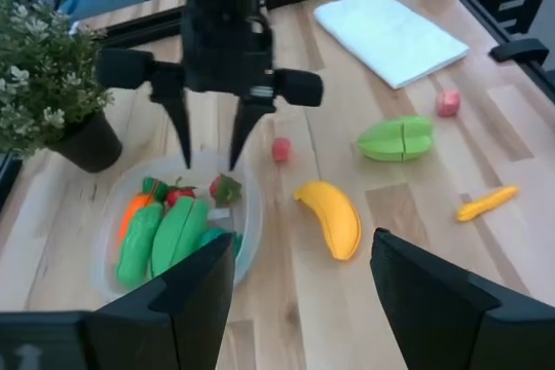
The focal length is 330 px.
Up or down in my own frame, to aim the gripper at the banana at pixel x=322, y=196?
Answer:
down
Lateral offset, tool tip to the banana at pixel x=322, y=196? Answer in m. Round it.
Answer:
right: 0.04
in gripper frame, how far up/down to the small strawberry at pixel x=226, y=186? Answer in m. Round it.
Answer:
down: 0.07
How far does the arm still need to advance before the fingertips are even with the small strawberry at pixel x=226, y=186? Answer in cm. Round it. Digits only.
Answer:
24
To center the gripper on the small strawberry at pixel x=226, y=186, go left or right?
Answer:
left
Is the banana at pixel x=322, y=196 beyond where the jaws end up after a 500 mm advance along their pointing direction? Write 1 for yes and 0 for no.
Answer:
0
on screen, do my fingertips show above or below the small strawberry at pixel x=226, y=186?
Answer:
below
